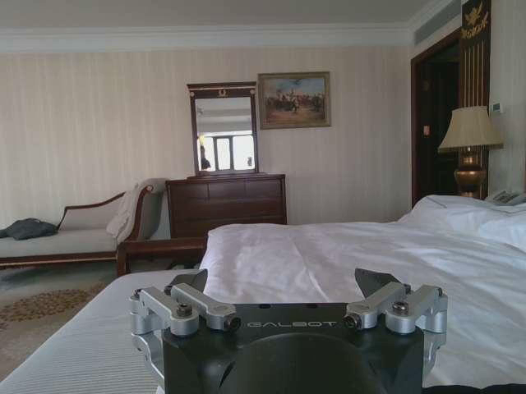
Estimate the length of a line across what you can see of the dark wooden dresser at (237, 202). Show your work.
Actual span: about 112.6 cm
Edges: (169, 208), (284, 199)
Apparent span = sqrt((284 - 169)^2 + (208 - 199)^2) = 115 px
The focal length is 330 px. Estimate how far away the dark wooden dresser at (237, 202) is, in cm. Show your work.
Distance = focal length * actual span / apparent span = 330 * 112.6 / 115 = 323.1 cm
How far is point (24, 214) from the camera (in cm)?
346.8
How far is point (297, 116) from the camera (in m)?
3.64
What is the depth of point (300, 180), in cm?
371.4
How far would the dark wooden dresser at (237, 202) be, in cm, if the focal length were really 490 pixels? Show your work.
Distance = focal length * actual span / apparent span = 490 * 112.6 / 115 = 479.8 cm
